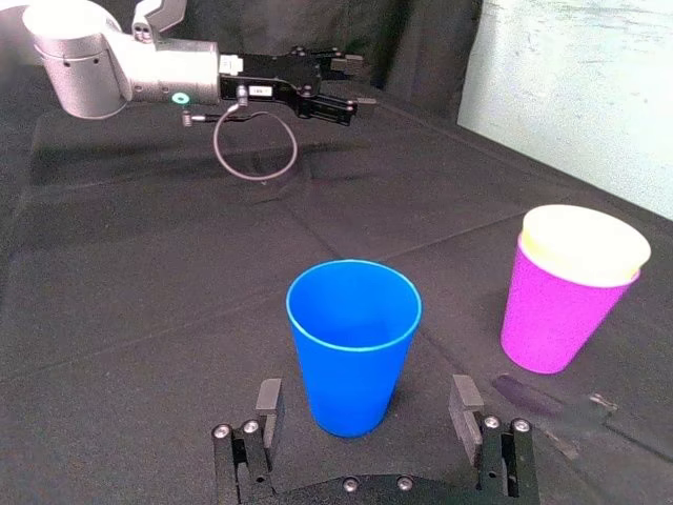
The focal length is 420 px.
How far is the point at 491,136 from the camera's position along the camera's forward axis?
3.109ft

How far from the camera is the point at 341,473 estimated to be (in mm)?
210

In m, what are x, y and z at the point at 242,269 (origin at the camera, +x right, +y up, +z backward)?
(-0.082, -0.009, -0.346)

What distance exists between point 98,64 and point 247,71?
0.12 m

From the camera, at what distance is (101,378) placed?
25.3 cm

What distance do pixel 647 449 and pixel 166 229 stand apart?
395 mm

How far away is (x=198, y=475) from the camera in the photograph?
0.21 meters

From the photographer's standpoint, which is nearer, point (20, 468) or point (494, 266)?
point (20, 468)

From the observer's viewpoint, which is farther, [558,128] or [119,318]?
[558,128]

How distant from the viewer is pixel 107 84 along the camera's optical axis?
1.192ft

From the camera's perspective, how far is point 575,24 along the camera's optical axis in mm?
721

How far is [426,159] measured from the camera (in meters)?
0.55

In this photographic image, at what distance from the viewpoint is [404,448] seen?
22.2 centimetres

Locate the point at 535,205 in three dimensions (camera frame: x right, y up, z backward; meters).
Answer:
(0.213, 0.058, -0.450)

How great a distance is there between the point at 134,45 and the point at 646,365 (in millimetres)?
465

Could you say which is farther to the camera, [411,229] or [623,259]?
[411,229]

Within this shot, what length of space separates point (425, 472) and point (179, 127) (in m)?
0.58
